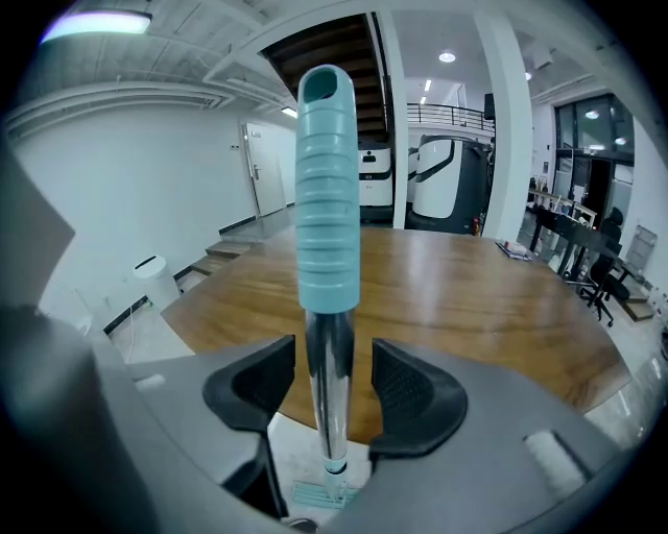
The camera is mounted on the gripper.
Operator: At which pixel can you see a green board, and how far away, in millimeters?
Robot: green board not found
